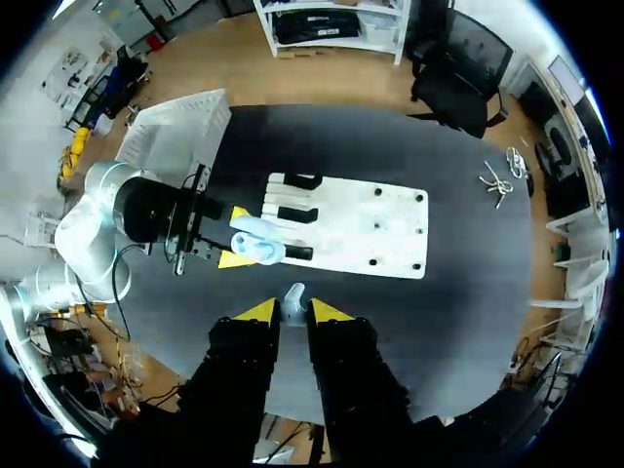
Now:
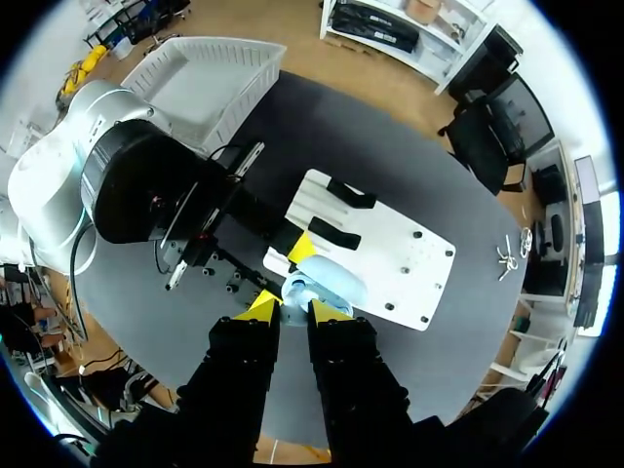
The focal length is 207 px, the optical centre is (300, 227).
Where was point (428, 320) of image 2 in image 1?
[421, 266]
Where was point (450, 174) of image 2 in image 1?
[399, 129]
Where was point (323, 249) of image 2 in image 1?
[291, 229]
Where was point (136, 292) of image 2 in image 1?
[169, 312]
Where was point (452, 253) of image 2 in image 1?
[423, 196]
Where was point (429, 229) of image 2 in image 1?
[391, 184]
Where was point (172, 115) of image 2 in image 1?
[158, 169]
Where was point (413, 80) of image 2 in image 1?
[371, 60]
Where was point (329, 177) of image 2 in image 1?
[283, 174]
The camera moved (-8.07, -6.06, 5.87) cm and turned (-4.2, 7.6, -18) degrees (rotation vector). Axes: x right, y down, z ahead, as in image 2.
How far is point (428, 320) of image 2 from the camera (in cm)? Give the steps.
Match in image 1: (421, 266)
Lens distortion: too large to triangulate
Depth by eye ≈ 27.2 cm
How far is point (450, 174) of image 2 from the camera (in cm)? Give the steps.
Match in image 1: (399, 129)
Lens distortion: too large to triangulate
Depth by eye ≈ 32.4 cm
